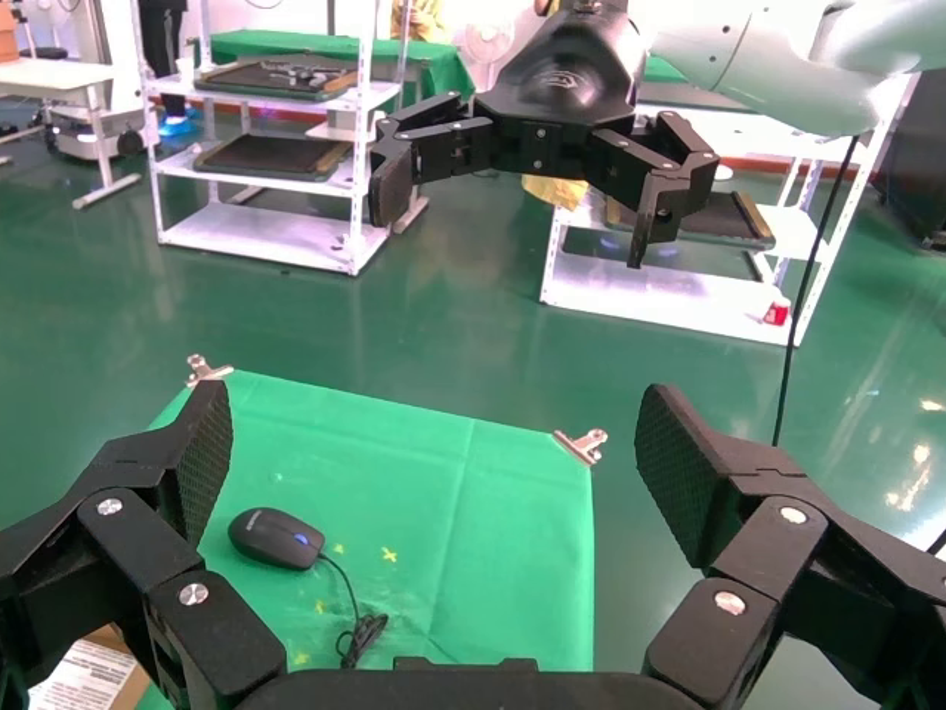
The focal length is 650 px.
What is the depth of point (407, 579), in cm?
67.7
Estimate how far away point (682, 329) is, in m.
2.44
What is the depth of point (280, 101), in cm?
223.3
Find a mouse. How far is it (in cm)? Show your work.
Pixel: (274, 539)
Edges: (233, 523), (320, 552)
Span in pixels = √((320 − 233)² + (552 − 523)²) = 92 px
Real span ≈ 9.5 cm
Distance from the camera = focal length × real span / span in pixels = 650 × 9.5 / 92 = 67.1 cm
